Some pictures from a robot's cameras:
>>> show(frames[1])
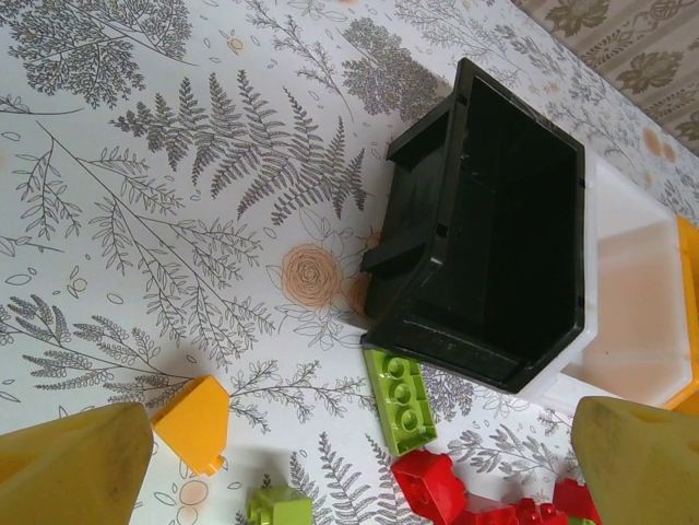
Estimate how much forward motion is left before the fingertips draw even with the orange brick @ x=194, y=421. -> For the fingertips to be even with the orange brick @ x=194, y=421, the arm must advance 6.6 cm.
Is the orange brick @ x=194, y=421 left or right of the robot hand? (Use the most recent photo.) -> To center on the orange brick @ x=194, y=421, the arm must translate left.
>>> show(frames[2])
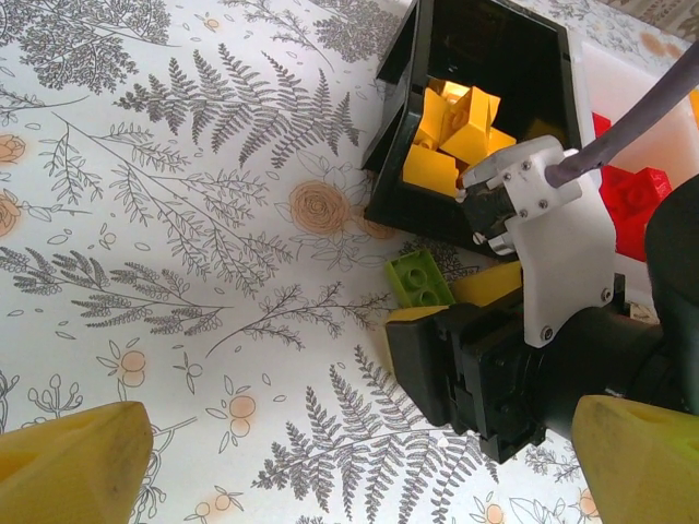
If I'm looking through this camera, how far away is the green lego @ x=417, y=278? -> The camera sees the green lego @ x=417, y=278 at a depth of 27.2 cm.
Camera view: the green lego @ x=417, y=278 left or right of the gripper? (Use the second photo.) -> The lateral correction needed for the green lego @ x=417, y=278 is to the right.
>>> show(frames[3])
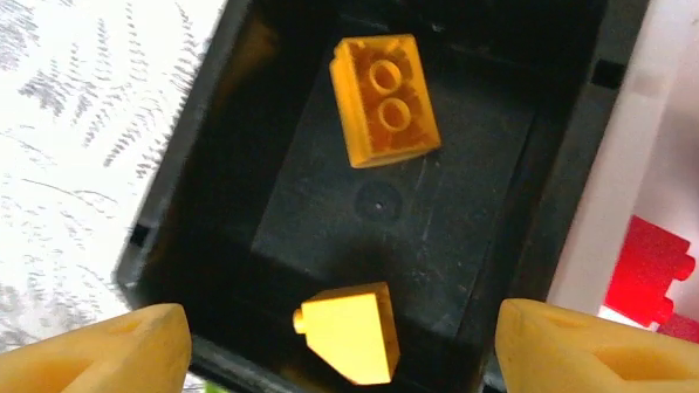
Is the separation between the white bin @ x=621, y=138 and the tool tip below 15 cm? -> yes
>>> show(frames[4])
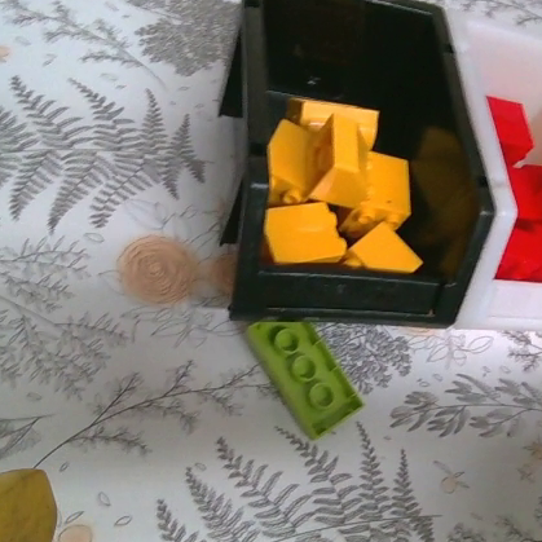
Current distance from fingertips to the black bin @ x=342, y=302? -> Right now, the black bin @ x=342, y=302 is 15.7 cm from the gripper tips.
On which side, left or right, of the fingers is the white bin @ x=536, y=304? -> Relative to the gripper, the white bin @ x=536, y=304 is on the right.
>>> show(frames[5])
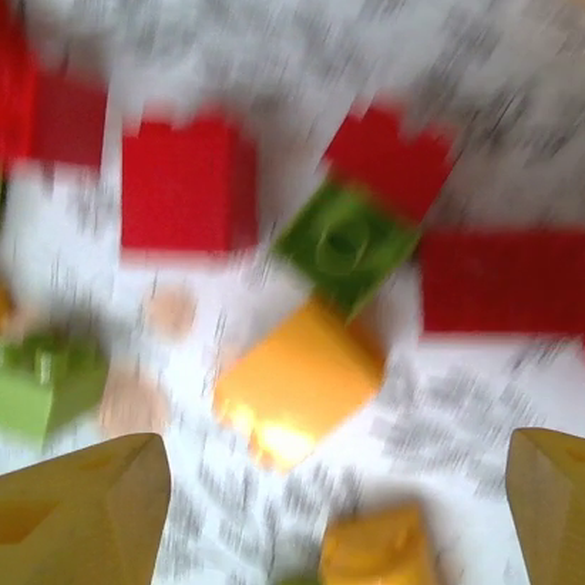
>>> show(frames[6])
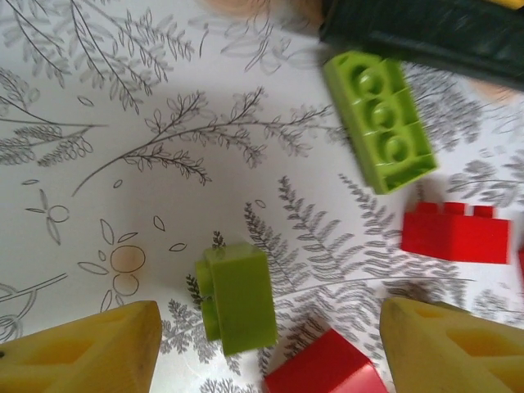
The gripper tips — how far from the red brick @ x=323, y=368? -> The red brick @ x=323, y=368 lies roughly 5.0 cm from the fingertips.
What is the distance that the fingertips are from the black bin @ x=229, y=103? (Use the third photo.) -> The straight-line distance between the gripper tips and the black bin @ x=229, y=103 is 8.9 cm.
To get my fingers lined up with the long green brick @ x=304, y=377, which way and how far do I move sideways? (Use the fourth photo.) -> The left/right gap between the gripper fingers and the long green brick @ x=304, y=377 measures 0.3 cm right.
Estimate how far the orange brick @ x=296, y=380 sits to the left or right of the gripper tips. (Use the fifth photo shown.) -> The lateral shift required before the jaws line up with the orange brick @ x=296, y=380 is 1.0 cm left.
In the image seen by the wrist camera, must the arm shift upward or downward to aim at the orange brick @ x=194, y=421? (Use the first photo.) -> In the camera picture, the vertical way to aim at the orange brick @ x=194, y=421 is down.
